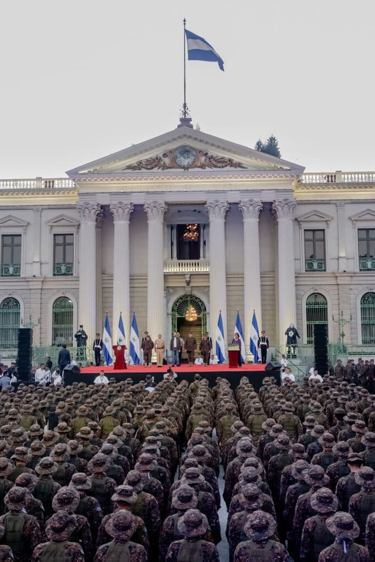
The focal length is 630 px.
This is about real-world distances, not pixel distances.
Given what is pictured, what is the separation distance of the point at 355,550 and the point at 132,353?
27.0 meters

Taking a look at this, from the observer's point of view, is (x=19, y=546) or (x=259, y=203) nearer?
(x=19, y=546)

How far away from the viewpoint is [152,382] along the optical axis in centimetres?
2338

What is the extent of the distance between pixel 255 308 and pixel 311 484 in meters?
28.8

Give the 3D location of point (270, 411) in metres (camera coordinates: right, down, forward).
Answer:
(1.90, 2.97, 14.41)

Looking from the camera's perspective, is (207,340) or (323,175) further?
(323,175)

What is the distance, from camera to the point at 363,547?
17.4 feet

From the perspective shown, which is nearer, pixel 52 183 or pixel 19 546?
pixel 19 546

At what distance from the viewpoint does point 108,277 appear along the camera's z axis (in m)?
38.8

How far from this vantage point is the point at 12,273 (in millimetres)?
39312

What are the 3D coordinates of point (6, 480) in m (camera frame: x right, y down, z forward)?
(-2.23, 2.46, 7.78)

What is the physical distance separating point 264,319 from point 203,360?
30.4ft

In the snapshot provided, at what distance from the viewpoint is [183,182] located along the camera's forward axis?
3625 centimetres

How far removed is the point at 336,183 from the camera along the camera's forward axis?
1519 inches

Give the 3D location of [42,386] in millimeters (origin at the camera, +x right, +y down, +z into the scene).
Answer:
(-4493, 3264, 19500)

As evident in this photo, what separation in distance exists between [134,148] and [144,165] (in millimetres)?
1146

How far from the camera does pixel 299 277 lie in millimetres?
38250

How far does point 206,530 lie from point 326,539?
127cm

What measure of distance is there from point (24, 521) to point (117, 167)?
31621 millimetres

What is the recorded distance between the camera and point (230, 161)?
119ft

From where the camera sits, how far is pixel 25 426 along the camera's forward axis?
13.0m

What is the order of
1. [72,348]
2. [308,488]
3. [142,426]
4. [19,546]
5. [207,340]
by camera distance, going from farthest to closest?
[72,348], [207,340], [142,426], [308,488], [19,546]

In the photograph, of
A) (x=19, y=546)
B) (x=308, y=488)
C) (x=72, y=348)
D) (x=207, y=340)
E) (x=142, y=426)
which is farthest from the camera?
(x=72, y=348)
